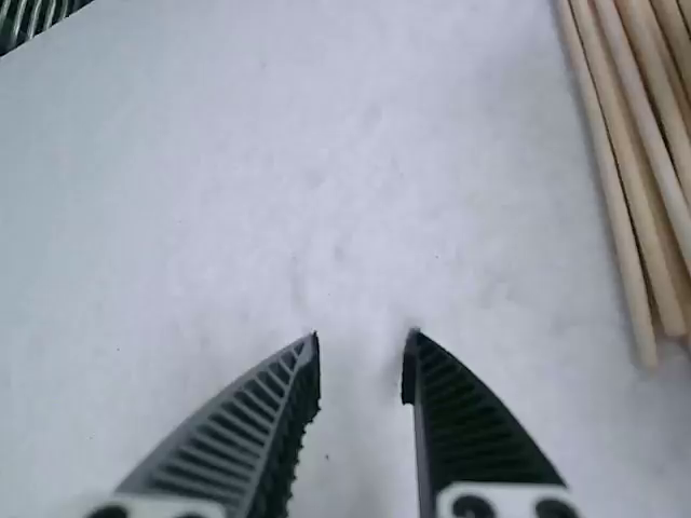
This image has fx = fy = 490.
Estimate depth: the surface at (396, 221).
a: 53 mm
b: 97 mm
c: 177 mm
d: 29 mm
c
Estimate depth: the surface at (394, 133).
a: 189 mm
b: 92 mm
a
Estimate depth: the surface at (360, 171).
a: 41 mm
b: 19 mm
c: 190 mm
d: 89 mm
c
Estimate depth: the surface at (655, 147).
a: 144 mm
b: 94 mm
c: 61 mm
a
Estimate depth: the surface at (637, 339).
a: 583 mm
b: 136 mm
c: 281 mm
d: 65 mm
b
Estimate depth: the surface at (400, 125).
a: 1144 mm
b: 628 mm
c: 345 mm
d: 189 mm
d
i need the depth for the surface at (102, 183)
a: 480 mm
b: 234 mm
b
